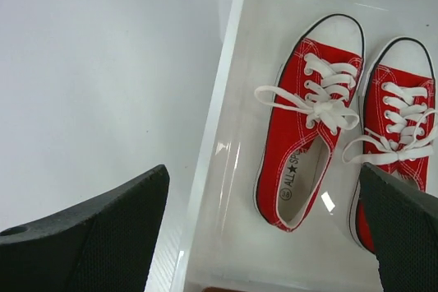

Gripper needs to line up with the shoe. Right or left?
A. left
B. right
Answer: B. right
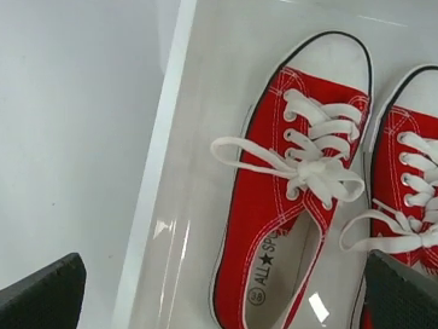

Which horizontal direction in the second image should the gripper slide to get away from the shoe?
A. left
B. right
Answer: A. left
